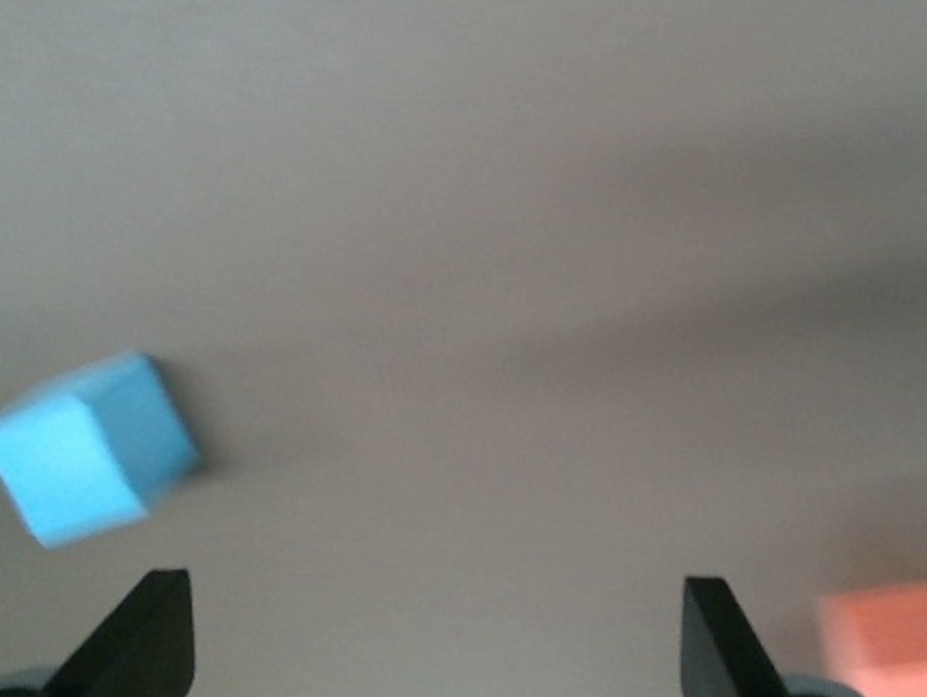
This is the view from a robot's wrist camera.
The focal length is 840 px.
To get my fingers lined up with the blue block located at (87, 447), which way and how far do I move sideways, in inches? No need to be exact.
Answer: 7 in to the left, more or less.
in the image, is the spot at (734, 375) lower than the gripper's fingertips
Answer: No.
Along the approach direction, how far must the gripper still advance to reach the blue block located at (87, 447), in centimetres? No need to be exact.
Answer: Approximately 22 cm.
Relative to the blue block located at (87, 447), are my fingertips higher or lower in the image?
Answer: In the image, the fingertips appear lower than the blue block located at (87, 447).
